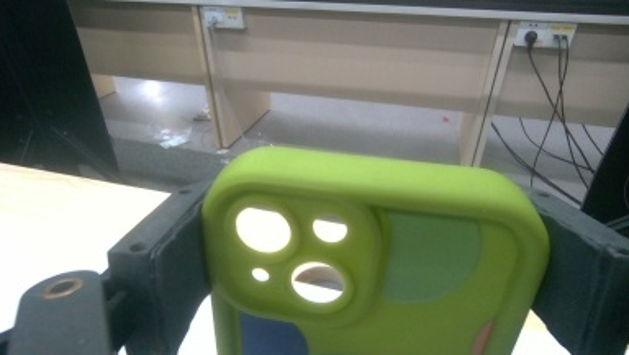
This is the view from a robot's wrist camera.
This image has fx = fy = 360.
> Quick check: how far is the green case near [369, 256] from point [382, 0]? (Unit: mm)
About 1076 mm.
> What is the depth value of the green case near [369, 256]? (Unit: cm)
About 7.9 cm.
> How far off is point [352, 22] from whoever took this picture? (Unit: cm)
About 133.8 cm.
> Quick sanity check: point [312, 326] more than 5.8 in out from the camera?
No.
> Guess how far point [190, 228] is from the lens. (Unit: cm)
About 7.8 cm.
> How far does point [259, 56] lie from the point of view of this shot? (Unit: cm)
About 152.2 cm.
